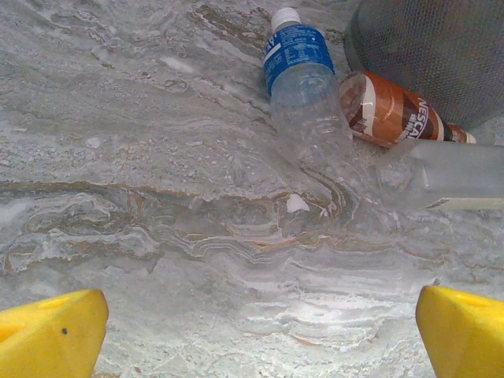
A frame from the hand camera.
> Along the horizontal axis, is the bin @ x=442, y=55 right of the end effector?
Yes
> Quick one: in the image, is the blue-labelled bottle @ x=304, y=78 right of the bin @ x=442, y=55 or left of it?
left
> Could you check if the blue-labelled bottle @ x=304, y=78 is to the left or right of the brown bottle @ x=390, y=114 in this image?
left
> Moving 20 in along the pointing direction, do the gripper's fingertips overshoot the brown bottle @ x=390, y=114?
Yes
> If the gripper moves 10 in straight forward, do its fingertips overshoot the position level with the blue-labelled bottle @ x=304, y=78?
Yes
